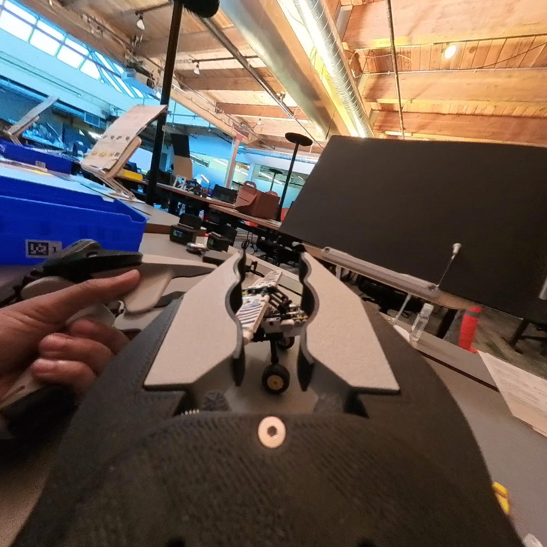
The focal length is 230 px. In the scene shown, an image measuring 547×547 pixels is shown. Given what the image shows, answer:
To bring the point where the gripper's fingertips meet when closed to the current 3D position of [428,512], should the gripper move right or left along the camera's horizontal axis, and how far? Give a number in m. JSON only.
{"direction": "right", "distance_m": 0.027}

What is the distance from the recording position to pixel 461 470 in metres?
0.05

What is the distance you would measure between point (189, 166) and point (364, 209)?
2698 millimetres

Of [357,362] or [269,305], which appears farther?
[269,305]

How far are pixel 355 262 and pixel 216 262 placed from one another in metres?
0.36

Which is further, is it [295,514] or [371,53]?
[371,53]

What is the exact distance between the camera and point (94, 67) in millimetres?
4858

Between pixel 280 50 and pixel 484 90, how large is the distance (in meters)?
2.89

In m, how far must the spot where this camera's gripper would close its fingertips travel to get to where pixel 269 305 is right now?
0.12

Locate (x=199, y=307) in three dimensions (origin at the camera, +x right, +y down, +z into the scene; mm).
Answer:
(-29, 13, 89)

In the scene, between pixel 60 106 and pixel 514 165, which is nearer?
pixel 514 165

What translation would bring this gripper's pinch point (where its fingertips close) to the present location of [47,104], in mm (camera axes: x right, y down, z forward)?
(-1678, -1243, 1551)

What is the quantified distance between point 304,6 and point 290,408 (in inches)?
125.33

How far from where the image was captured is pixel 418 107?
4250 mm

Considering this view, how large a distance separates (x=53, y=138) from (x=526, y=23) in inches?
274.64

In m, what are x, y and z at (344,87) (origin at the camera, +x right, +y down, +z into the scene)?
(0.976, -2.569, 3.162)

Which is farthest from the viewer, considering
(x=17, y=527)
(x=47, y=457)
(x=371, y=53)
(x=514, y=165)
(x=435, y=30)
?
(x=371, y=53)

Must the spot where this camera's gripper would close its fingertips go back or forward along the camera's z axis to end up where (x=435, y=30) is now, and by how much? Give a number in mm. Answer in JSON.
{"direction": "forward", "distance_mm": 2295}

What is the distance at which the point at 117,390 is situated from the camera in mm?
61

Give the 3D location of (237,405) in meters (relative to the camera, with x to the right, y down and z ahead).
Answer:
(-0.036, 0.130, 0.225)

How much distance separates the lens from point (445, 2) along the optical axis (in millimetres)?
2366

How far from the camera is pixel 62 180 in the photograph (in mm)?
1120

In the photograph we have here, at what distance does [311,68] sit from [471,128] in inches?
125.54

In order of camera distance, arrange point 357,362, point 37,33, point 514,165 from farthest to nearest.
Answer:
point 37,33, point 514,165, point 357,362

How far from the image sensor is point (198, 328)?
80 mm

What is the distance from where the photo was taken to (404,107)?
4322 millimetres

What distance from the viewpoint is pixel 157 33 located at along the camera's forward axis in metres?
4.38
